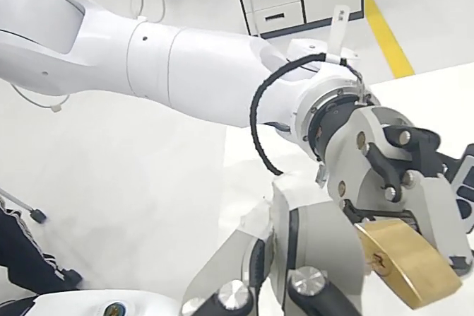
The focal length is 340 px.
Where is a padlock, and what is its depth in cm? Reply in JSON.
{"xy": [414, 270], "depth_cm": 15.3}
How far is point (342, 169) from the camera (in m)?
0.24
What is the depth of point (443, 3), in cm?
222.2
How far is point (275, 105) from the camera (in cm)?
32.8
